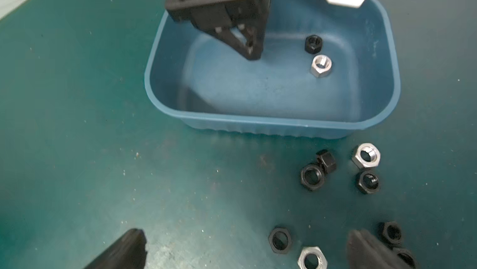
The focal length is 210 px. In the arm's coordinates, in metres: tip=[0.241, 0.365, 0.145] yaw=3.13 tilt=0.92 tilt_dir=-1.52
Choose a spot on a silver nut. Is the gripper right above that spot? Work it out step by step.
Silver nut: pixel (320, 66)
Spot straight below the gripper: (253, 237)
Error right in the picture ≈ 0.094 m
Error up in the picture ≈ 0.193 m
Picture right, in the arm's axes = (cos(yaw), sin(yaw)) = (cos(3.13), sin(3.13)) = (-1.000, 0.012)
Picture up, in the arm's axes = (-sin(yaw), cos(yaw)) = (-0.012, -1.000)
Move = error right * picture right + error up * picture up = 0.094 * (-1.000, 0.012) + 0.193 * (-0.012, -1.000) = (-0.096, -0.192) m
Goal = tip + move = (0.241, 0.365) + (-0.096, -0.192) = (0.145, 0.173) m
Length of the move = sqrt((-0.096)^2 + (-0.192)^2) = 0.215 m
Lined up (within 0.02 m)? 0.215 >= 0.02, so no
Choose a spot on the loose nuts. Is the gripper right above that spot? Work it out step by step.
Loose nuts: pixel (311, 174)
Spot straight below the gripper: (253, 237)
Error right in the picture ≈ 0.065 m
Error up in the picture ≈ 0.059 m
Picture right, in the arm's axes = (cos(yaw), sin(yaw)) = (cos(3.13), sin(3.13)) = (-1.000, 0.012)
Picture up, in the arm's axes = (-sin(yaw), cos(yaw)) = (-0.012, -1.000)
Move = error right * picture right + error up * picture up = 0.065 * (-1.000, 0.012) + 0.059 * (-0.012, -1.000) = (-0.066, -0.058) m
Goal = tip + move = (0.241, 0.365) + (-0.066, -0.058) = (0.175, 0.307) m
Length of the move = sqrt((-0.066)^2 + (-0.058)^2) = 0.088 m
Lined up (within 0.02 m)? 0.088 >= 0.02, so no
